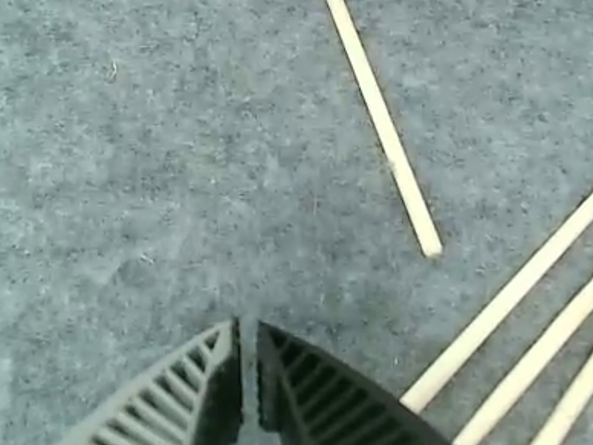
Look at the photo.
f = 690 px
how far away is the point at (491, 26) from the camera in this shot
Report lengths in millimeters. Answer in a sentence.

The z-distance from the camera to the point at (491, 26) is 205 millimetres.

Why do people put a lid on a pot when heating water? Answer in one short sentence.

A lid keeps heat and steam in, so the water boils faster.

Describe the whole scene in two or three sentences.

A few thin, pale sticks that look wooden lie on a mottled grey-blue, felt-like surface. One is set apart near the top, while three others run roughly side by side at the lower right. The tips of a dark two-fingered gripper show at the bottom edge.

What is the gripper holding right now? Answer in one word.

Nothing

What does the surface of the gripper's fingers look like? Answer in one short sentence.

The fingers have a row of slanted ridges or slats along them.

Can you tell how far the point at (34, 297) is from the camera? Report lengths in millimeters. Tell me briefly.

The point at (34, 297) is at a depth of 158 millimetres.

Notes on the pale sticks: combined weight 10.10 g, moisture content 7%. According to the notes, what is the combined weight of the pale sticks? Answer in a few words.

10.10 g

